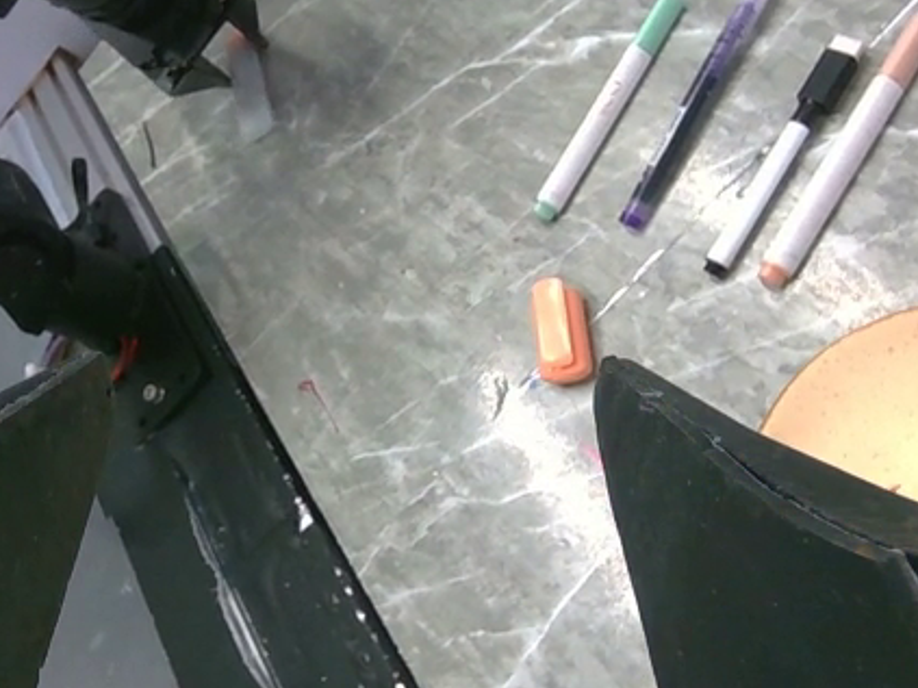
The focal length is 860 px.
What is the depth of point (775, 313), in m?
0.342
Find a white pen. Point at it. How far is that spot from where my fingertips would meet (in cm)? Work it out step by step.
Where the fingertips would meet: at (348, 376), depth: about 14.9 cm
White pen: at (819, 100), depth: about 34.6 cm
Ahead = object depth - fingertip depth = 34.6 - 14.9 = 19.7 cm
Right of the fingertips: about 18.5 cm
Down from the fingertips: about -8.8 cm
Straight-line distance = sqrt(ahead^2 + right^2 + down^2) = sqrt(19.7^2 + 18.5^2 + (-8.8)^2) = 28.4 cm
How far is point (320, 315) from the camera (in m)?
0.483
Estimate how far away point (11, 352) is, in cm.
65.4
